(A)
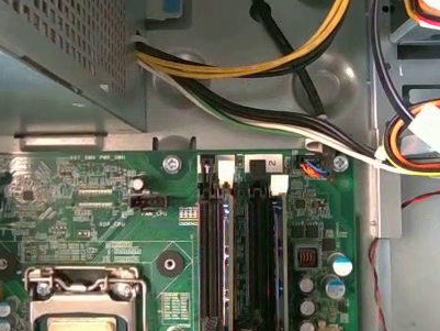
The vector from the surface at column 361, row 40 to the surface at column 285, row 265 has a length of 0.109 m.
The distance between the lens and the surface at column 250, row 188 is 0.176 m.
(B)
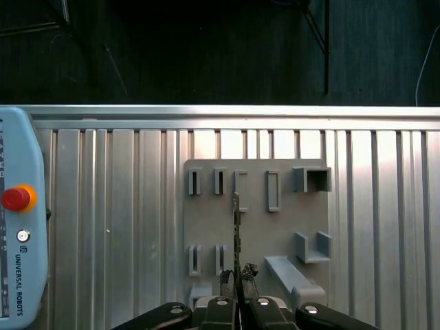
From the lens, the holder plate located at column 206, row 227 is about 0.392 m away.
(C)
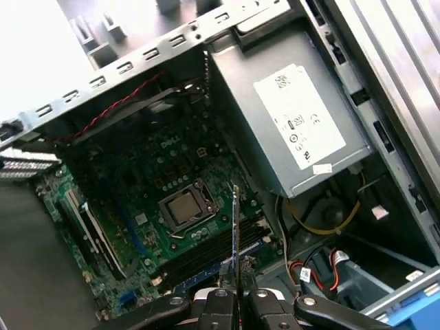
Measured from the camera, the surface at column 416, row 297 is 0.213 m away.
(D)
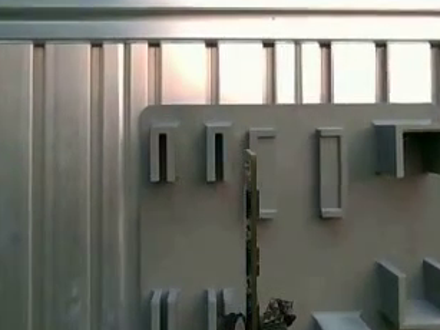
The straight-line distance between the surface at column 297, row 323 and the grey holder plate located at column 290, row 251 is 0.049 m.
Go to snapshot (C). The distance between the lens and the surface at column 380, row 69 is 0.204 m.
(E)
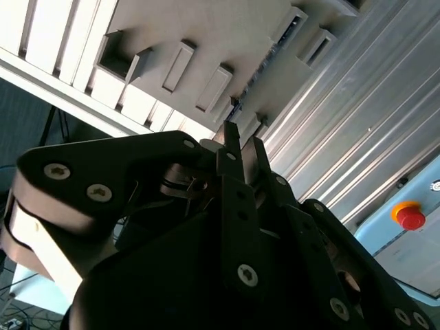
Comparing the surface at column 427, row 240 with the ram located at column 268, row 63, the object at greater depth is the surface at column 427, row 240.
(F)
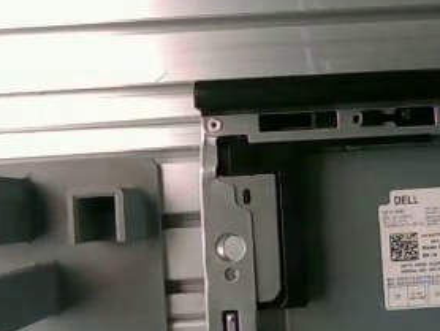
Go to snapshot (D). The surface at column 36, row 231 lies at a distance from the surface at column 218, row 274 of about 0.127 m.
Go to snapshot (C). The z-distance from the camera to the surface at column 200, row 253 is 0.349 m.
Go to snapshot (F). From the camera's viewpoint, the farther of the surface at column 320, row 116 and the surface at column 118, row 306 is the surface at column 118, row 306.
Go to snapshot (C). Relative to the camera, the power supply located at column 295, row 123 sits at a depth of 0.218 m.
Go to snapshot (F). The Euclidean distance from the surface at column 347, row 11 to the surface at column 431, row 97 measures 0.187 m.
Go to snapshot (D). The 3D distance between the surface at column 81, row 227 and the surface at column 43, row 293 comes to 0.051 m.
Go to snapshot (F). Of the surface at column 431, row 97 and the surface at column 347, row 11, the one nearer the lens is the surface at column 431, row 97.
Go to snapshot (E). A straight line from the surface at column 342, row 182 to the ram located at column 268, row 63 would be 0.197 m long.
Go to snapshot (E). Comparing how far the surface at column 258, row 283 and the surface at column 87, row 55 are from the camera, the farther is the surface at column 87, row 55.
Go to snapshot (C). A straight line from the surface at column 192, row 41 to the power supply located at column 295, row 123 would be 0.102 m long.
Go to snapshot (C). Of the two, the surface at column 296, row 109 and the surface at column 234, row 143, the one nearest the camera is the surface at column 296, row 109.
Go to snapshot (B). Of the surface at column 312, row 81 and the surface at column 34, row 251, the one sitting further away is the surface at column 312, row 81.
